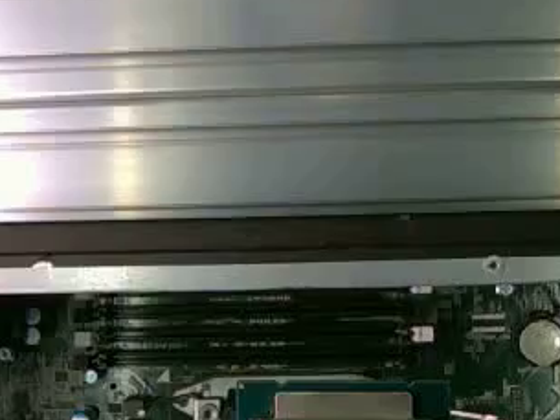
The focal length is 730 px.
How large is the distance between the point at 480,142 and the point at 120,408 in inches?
8.39

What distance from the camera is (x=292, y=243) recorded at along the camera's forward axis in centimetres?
18.6

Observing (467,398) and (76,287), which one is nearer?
(76,287)

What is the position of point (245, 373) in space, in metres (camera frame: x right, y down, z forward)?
(-0.016, 0.073, 0.331)

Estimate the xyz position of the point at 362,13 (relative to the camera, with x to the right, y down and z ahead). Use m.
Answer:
(0.042, -0.101, 0.369)

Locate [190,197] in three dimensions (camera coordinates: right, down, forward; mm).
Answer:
(-45, -7, 367)

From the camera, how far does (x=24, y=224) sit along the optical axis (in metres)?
0.19

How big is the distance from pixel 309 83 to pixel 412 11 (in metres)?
0.06

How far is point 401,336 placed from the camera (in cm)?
32.7

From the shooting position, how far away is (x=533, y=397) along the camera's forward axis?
1.071 ft

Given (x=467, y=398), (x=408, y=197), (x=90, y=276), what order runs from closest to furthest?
(x=90, y=276), (x=467, y=398), (x=408, y=197)

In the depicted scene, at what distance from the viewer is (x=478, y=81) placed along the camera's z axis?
0.36m

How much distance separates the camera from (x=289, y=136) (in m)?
0.37

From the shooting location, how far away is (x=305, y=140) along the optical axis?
366 mm

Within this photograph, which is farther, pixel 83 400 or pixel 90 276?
pixel 83 400

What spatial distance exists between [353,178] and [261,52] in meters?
0.08

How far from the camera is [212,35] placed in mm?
373

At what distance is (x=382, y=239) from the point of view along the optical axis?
0.18 metres

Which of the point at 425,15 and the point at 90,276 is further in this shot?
the point at 425,15

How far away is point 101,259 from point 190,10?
220mm

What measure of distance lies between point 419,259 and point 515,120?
0.666 feet

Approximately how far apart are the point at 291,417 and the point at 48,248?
3.06 inches

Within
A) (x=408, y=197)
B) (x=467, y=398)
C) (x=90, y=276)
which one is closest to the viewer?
(x=90, y=276)
